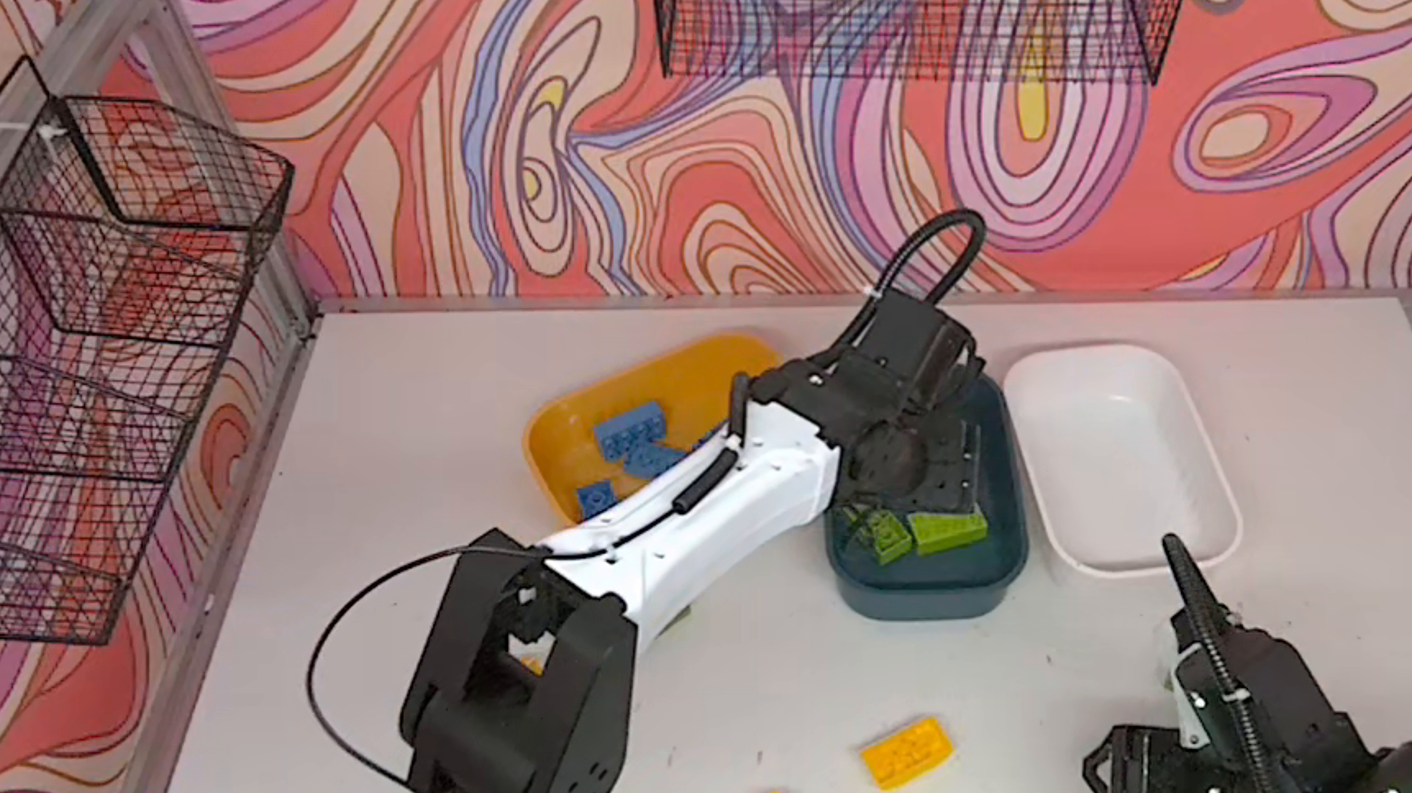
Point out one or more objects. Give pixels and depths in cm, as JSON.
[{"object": "orange yellow lego", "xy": [894, 761], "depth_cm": 91.6}]
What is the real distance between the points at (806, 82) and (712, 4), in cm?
11.3
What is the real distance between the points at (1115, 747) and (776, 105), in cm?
66.2
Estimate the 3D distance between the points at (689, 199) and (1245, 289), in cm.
60.0
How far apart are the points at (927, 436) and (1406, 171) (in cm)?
64.3
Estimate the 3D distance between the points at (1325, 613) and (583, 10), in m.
0.817
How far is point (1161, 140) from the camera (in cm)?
115.6
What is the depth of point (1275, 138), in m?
1.158
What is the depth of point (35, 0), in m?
0.878
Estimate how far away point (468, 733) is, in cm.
54.7
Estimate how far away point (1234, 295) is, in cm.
129.0
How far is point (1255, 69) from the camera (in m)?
1.096
